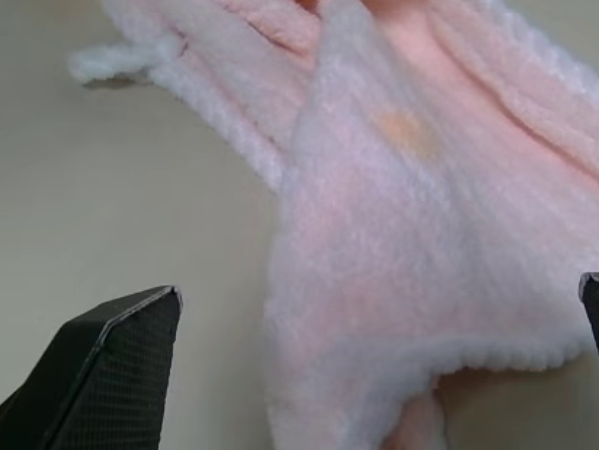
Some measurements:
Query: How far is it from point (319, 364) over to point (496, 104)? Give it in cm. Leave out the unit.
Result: 14.6
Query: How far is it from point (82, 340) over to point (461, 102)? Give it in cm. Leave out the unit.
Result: 17.7
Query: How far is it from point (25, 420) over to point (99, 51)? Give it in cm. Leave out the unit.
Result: 18.3
